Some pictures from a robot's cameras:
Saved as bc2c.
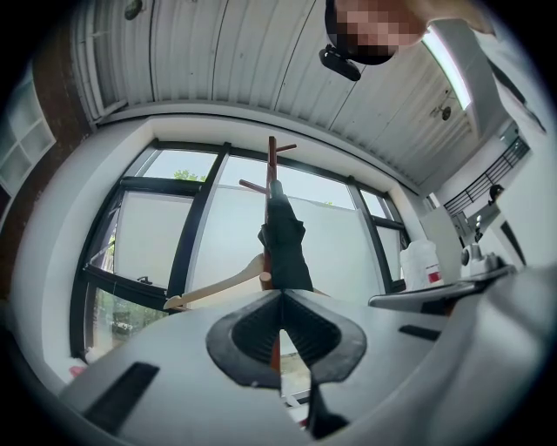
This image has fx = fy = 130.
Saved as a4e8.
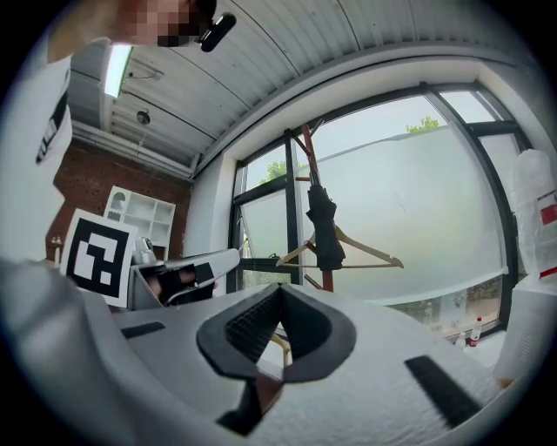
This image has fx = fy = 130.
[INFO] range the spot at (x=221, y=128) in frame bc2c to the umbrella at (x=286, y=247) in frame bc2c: 1.450m
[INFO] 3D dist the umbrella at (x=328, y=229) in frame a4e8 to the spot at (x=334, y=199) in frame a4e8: 0.764m
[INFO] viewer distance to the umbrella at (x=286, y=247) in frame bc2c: 0.210m
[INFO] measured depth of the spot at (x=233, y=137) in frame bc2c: 1.185m
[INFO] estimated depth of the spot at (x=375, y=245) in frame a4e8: 0.765m
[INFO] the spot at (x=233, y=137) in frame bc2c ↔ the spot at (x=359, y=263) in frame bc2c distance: 1.767m
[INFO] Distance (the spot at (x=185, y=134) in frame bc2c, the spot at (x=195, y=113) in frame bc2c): 0.254m
